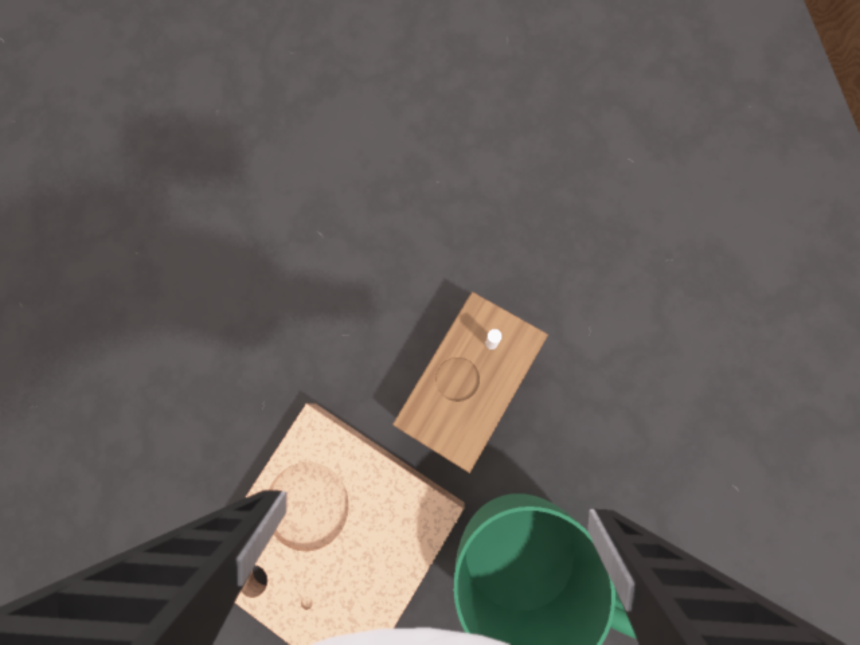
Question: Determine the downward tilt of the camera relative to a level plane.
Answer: Roughly 80°

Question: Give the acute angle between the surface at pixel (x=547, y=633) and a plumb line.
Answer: Roughly 4°

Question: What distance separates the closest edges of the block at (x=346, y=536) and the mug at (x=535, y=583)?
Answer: Roughly 0.6 cm

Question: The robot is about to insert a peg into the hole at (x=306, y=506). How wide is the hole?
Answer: Roughly 5.0 cm

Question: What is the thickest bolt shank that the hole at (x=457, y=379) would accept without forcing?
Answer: Roughly 2.5 cm

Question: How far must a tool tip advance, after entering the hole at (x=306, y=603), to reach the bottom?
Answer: Roughly 0.4 cm

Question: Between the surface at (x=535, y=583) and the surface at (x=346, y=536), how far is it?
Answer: Roughly 11.5 cm

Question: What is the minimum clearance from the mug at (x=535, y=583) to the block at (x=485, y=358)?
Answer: Roughly 2.0 cm

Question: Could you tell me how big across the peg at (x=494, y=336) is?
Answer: Roughly 0.7 cm

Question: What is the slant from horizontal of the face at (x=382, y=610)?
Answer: Roughly 0°

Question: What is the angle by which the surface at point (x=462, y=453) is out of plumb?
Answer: Roughly 90°

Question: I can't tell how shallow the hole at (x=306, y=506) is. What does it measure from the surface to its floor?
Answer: Roughly 0.7 cm

